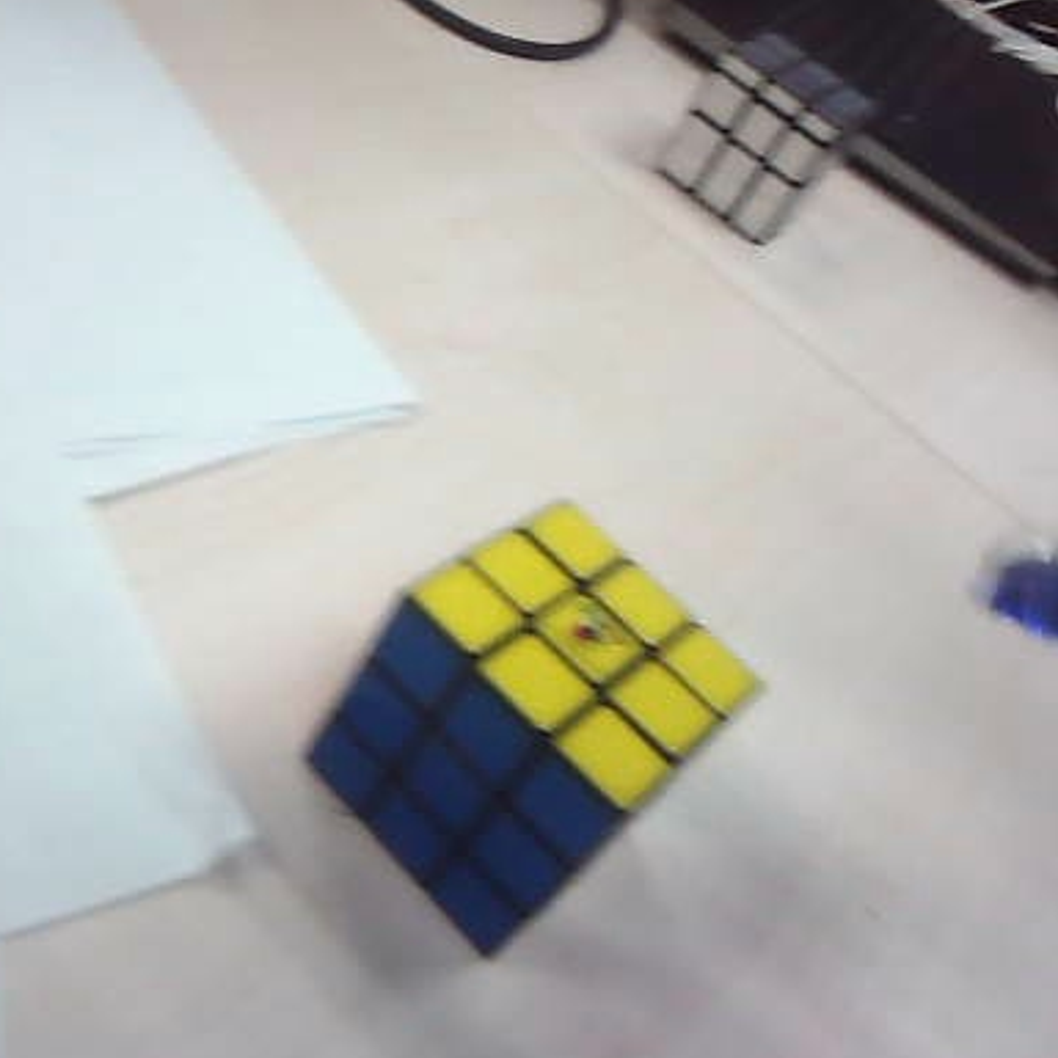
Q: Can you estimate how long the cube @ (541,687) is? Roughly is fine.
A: 0.08 meters
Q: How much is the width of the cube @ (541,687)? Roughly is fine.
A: 0.05 meters
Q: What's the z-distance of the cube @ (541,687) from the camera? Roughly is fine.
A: 0.23 meters
